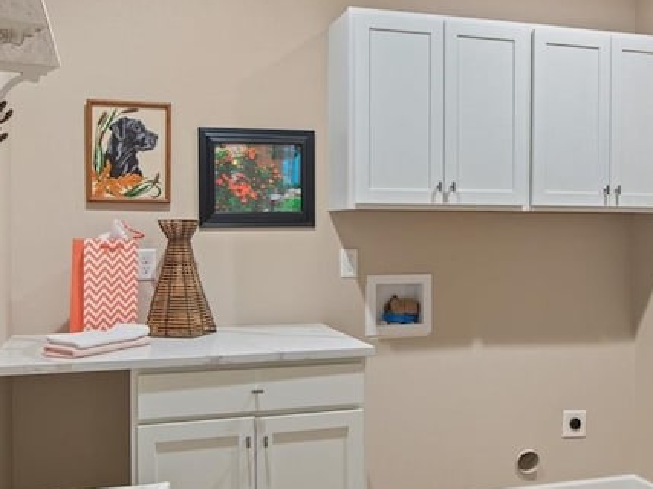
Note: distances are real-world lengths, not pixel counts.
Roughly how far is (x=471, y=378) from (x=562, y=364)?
1.47 ft

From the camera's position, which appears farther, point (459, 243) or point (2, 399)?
point (459, 243)

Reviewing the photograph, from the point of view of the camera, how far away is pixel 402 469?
10.2ft

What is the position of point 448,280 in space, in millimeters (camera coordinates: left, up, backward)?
(-526, -154, -3153)

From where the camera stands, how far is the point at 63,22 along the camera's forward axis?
2.70 meters

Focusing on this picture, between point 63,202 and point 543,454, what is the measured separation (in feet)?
7.49

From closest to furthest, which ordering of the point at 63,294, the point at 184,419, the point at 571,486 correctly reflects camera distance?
the point at 184,419 < the point at 63,294 < the point at 571,486

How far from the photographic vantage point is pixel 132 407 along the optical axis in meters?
2.23

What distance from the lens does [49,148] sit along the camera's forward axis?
8.90ft

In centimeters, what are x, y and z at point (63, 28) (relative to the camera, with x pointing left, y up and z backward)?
(96, 79, -270)

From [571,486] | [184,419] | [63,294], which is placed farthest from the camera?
[571,486]

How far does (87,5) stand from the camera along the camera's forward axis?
2.72 m

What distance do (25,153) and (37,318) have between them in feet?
1.96

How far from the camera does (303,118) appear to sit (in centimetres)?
296

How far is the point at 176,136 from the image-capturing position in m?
2.83

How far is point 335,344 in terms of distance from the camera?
244 centimetres

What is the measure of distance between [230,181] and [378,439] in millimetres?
1225

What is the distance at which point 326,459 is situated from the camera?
2.37m

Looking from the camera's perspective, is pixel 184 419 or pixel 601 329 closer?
pixel 184 419

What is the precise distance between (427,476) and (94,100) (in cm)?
203

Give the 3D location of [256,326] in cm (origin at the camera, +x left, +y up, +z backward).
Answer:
(27, -32, -291)

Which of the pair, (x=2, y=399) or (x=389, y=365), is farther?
(x=389, y=365)

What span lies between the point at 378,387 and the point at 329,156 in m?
0.98
